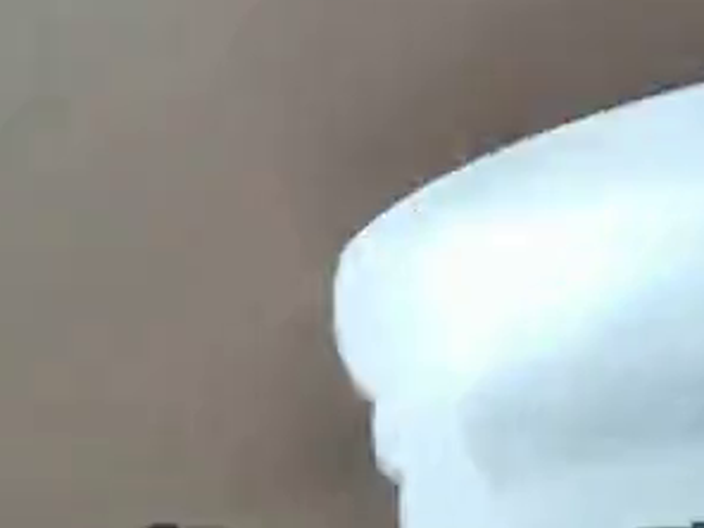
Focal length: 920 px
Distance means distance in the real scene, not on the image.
how far apart the point at (46, 372) and the point at (317, 312)
Reply in plain English.
Answer:
6.8 cm
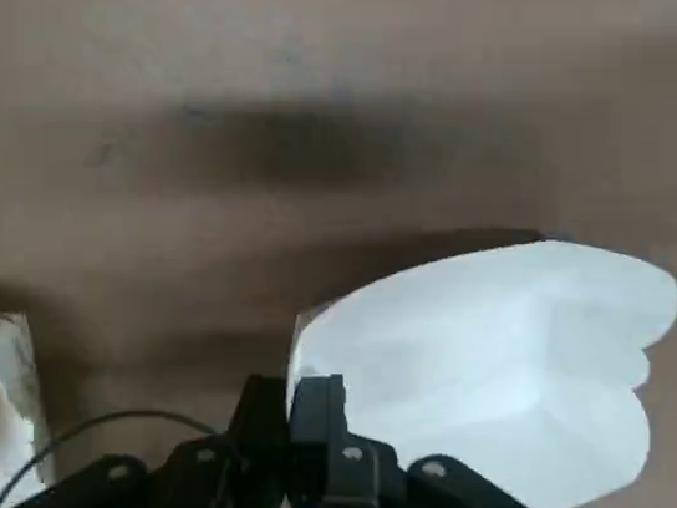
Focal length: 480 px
how far apart the point at (196, 30) and the point at (500, 153)
Reply in plain English.
Answer:
11.8 cm
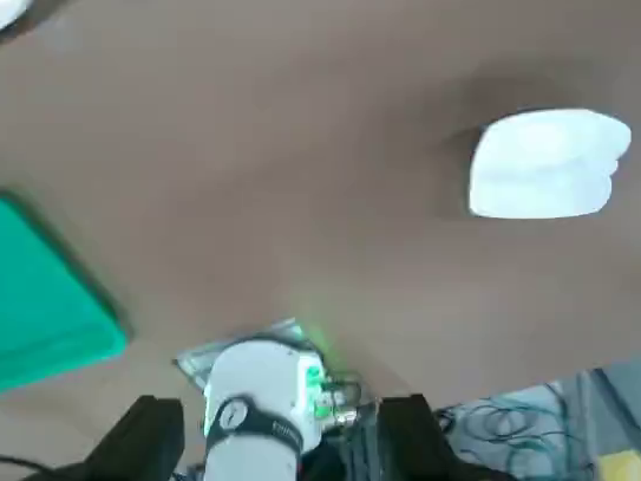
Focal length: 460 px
how far apart the point at (214, 252) and the point at (217, 51)
Reply in plain English.
Answer:
22.9 cm
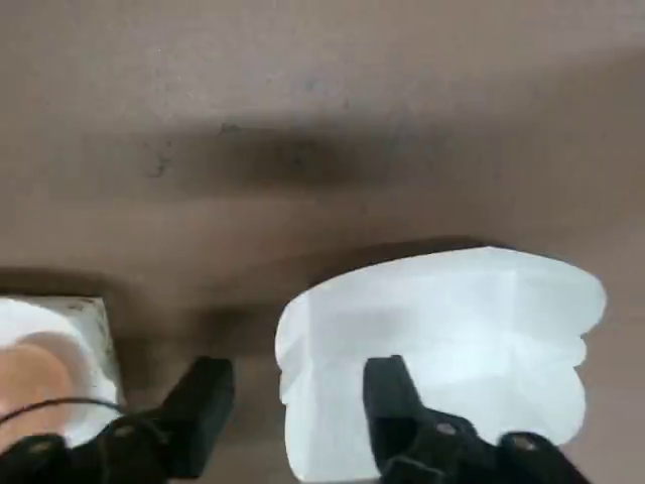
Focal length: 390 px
how far apart the point at (38, 362) and the point at (27, 184)
Reply in plain English.
Answer:
8.0 cm
